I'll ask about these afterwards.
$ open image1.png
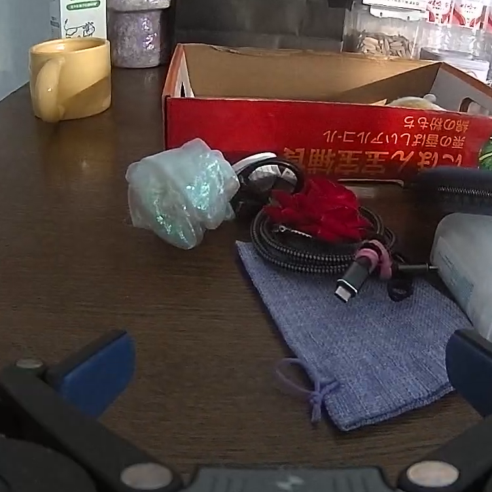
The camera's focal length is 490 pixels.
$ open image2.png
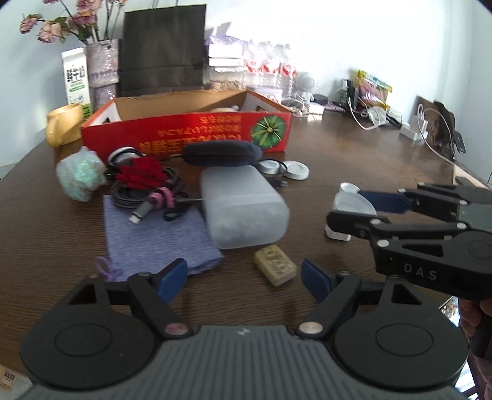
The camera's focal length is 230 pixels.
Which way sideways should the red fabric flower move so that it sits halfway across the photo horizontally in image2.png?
right
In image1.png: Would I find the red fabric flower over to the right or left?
right
